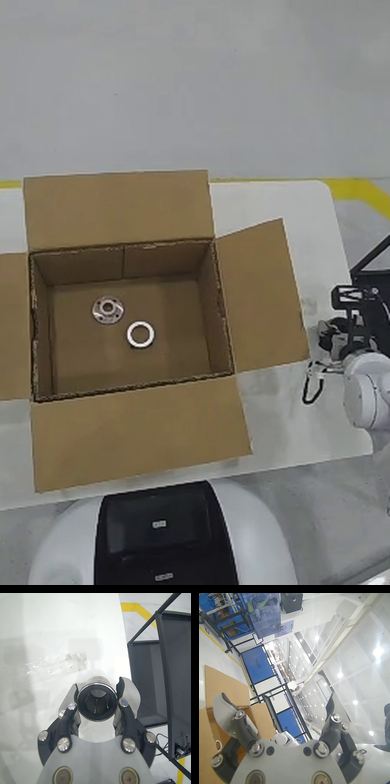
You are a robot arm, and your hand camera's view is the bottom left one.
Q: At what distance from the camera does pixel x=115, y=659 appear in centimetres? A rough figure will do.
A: about 17 centimetres
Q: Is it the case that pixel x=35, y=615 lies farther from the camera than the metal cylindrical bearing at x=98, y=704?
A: yep
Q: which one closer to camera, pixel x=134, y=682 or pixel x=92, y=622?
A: pixel x=92, y=622
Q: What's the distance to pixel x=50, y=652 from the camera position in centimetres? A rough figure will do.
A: about 16 centimetres
